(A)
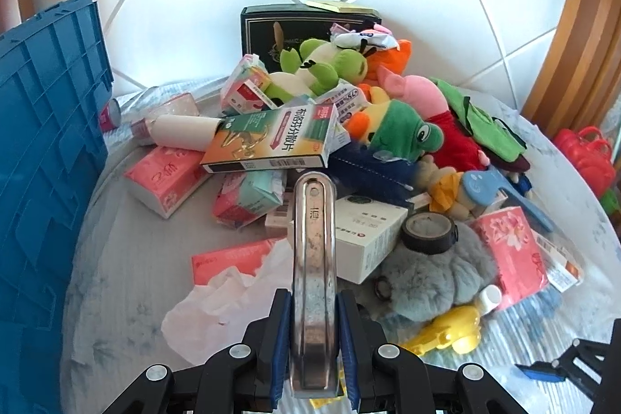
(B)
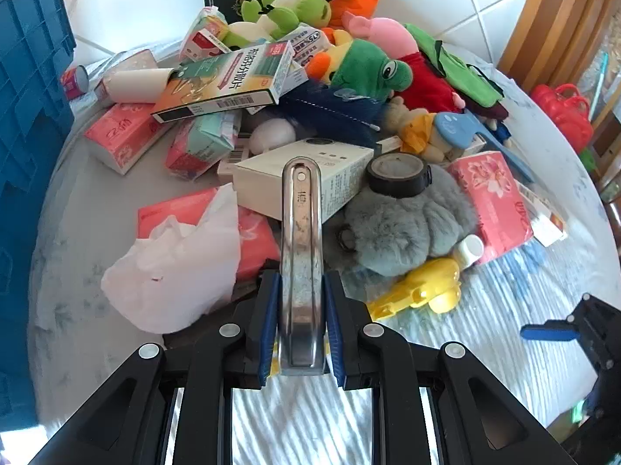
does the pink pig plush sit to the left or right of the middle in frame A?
Right
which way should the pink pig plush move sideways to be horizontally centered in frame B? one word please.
Left
